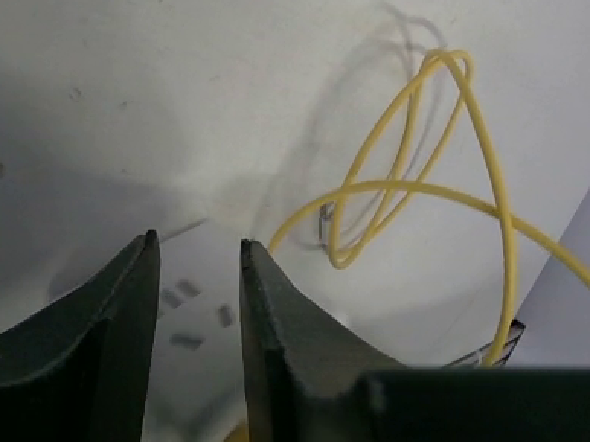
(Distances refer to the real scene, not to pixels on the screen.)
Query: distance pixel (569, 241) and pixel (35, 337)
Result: approx 79.6 centimeters
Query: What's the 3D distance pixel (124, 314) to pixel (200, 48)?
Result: My estimate is 8.6 centimeters.
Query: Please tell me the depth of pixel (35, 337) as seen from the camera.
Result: Its depth is about 8.1 centimeters.
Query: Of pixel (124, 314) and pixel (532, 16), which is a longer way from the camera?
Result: Looks like pixel (532, 16).
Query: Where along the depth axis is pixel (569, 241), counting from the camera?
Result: That's 78.4 centimeters.
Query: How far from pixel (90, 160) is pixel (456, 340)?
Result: About 48.1 centimeters.
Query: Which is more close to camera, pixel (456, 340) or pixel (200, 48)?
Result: Pixel (200, 48), it seems.
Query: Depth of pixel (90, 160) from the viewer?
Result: I'd say 14.7 centimeters.
